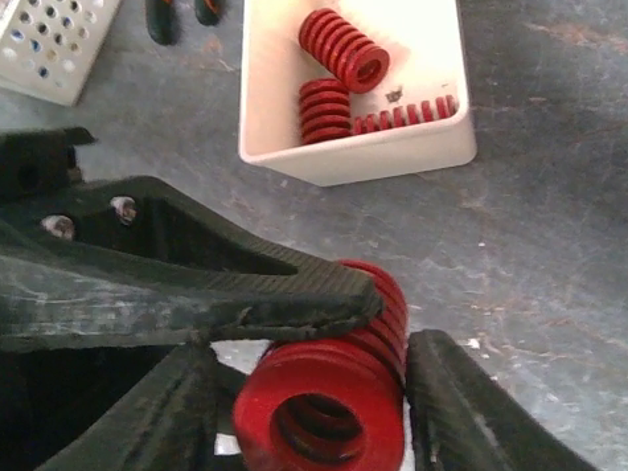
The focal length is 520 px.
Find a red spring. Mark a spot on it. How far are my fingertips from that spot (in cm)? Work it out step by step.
Where the fingertips would meet: at (300, 361), depth ~ 9.6 cm
Red spring: at (317, 408), depth ~ 9.6 cm
Forward = object depth - fingertip depth = 9.6 - 9.6 = 0.0 cm
Right of the fingertips ~ 0.3 cm
Down from the fingertips ~ 0.9 cm
Distance = sqrt(forward**2 + right**2 + down**2) = sqrt(0.0**2 + 0.3**2 + 0.9**2) = 0.9 cm
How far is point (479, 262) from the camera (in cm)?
25.4
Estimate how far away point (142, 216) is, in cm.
13.9
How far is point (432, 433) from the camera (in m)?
0.07
